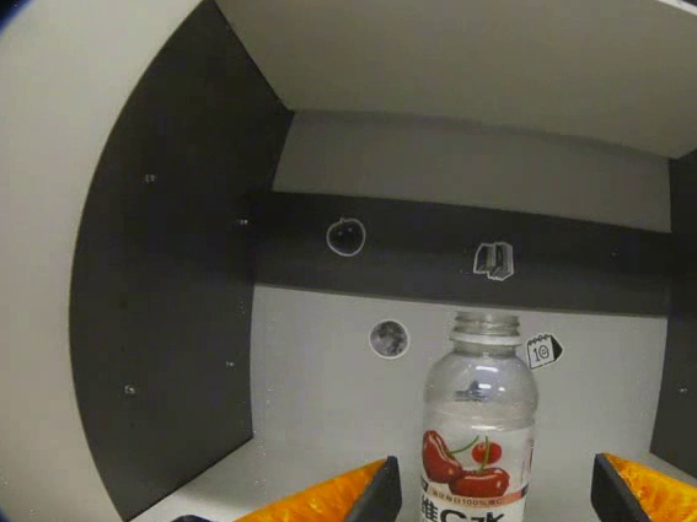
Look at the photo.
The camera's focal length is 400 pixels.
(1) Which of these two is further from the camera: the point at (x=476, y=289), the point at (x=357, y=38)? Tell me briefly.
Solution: I'd go with the point at (x=476, y=289).
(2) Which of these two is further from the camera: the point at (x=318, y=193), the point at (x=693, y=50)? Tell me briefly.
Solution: I'd go with the point at (x=318, y=193).
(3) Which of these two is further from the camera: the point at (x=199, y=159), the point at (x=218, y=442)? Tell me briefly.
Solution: I'd go with the point at (x=218, y=442).
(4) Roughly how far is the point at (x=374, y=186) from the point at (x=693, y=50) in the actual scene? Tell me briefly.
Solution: Around 34.4 cm.
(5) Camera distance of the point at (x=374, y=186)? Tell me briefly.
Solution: It's roughly 42.3 cm from the lens.
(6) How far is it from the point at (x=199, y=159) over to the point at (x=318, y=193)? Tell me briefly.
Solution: It's about 16.6 cm.
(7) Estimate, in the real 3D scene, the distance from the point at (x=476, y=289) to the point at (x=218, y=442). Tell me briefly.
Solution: Straight line: 32.2 cm.
